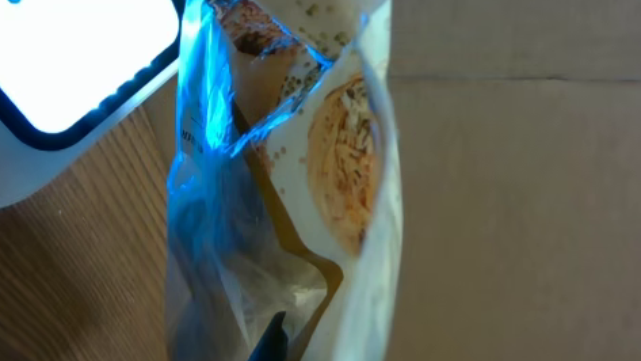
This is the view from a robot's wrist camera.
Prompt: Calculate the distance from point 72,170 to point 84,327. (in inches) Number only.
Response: 3.6

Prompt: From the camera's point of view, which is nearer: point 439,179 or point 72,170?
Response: point 72,170

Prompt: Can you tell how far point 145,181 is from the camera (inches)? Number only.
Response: 11.7

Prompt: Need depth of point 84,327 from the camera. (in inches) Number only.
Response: 9.9

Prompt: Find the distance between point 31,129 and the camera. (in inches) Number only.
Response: 5.6

